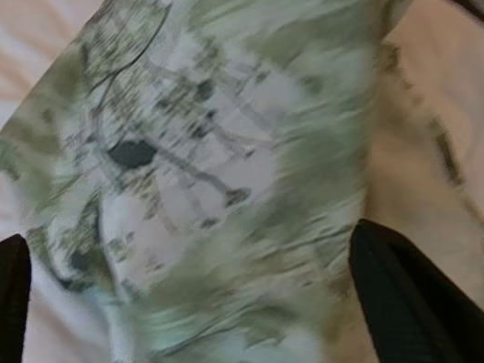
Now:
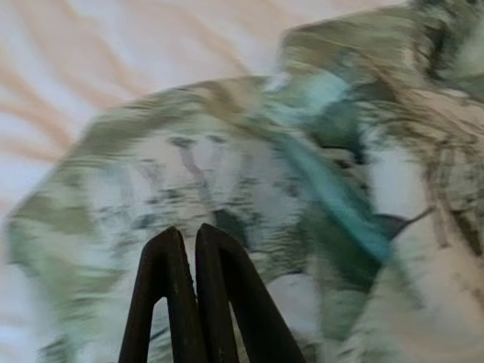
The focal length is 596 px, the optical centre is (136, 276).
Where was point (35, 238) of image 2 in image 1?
[19, 153]
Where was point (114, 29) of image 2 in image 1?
out of view
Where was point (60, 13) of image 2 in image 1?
out of view
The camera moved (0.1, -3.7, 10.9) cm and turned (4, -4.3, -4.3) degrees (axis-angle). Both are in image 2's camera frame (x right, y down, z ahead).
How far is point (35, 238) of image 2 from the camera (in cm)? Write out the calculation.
Match in image 1: (19, 153)
Lens distortion: small
Without the rotation = (19, 153) rotated by (-4, 4.3, 4.3) degrees = (74, 190)
Disparity in y = 190 − 238 = -48 px
Pixels from centre = 190 − 276 = -86 px
Depth = (focal length × move down − pixels from centre × move ahead) / disparity = (596 × (-3.7) − (-86) × 10.9) / (-48) = (-2205.2 − (-937.4)) / (-48) = -1267.8 / (-48) = 26.4 cm
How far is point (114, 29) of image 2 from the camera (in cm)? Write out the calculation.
Match in image 1: out of view, so can't triangulate
Depth ≈ 41.6 cm
